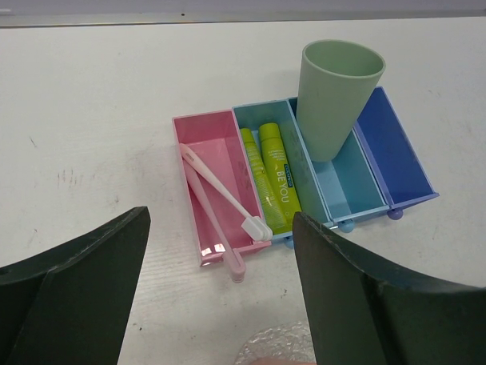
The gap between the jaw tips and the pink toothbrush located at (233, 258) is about 159 mm.
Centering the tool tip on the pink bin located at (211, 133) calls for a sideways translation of 23 mm to the left.
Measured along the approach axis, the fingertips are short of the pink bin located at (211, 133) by 230 mm.
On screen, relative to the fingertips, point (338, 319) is lower.
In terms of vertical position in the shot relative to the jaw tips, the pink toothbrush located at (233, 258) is further down.
